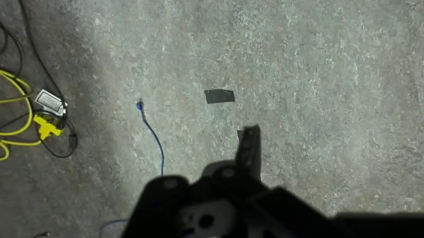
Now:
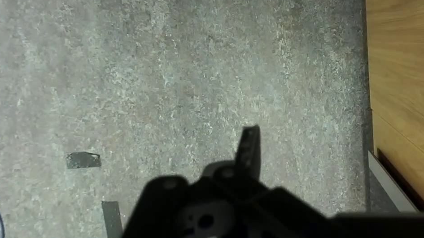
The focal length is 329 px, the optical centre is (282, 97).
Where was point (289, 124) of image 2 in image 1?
[412, 56]
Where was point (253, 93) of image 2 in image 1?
[376, 26]
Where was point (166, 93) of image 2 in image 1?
[289, 32]
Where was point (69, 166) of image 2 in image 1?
[208, 101]
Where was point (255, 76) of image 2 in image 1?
[378, 9]
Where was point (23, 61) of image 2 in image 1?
[162, 10]
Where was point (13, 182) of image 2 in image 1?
[165, 115]
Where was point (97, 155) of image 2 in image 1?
[230, 91]
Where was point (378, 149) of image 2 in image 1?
out of view
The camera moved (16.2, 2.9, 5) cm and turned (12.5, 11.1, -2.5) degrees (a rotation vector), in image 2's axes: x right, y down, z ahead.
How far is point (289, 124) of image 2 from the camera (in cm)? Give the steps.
In image 1: (412, 56)
Lens distortion: small
Without the rotation = (412, 56) rotated by (-12.5, -11.1, 2.5) degrees = (342, 133)
Shift in x = 342 - 289 = 53 px
Pixels from centre = 342 - 282 = 60 px
Depth = (focal length * move right - pixels from centre * move ahead) / shift = (329 * 16.2 - 60 * 5) / 53 = (5329.8 - 300) / 53 = 5029.8 / 53 = 94.9 cm
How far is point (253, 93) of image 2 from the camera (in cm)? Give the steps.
In image 1: (376, 26)
Lens distortion: small
Without the rotation = (376, 26) rotated by (-12.5, -11.1, 2.5) degrees = (310, 103)
Shift in x = 310 - 253 = 57 px
Pixels from centre = 310 - 282 = 28 px
Depth = (focal length * move right - pixels from centre * move ahead) / shift = (329 * 16.2 - 28 * 5) / 57 = (5329.8 - 140) / 57 = 5189.8 / 57 = 91.0 cm
